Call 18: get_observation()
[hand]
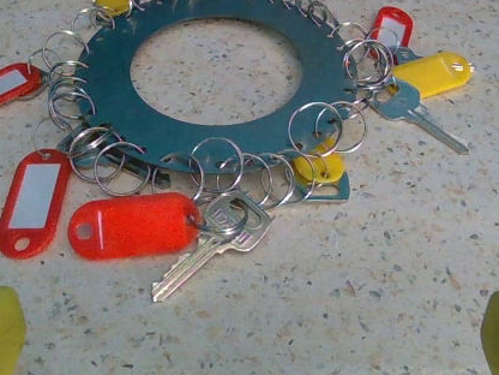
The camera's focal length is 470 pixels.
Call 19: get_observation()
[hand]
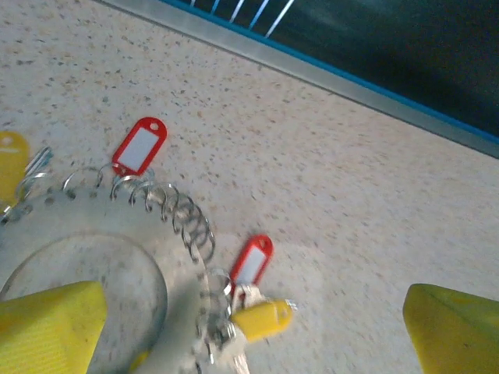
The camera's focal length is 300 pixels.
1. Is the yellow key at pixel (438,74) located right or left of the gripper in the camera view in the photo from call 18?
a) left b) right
b
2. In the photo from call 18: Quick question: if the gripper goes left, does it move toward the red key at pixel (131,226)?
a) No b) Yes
b
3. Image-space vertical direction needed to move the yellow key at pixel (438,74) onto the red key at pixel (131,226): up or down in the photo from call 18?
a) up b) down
b
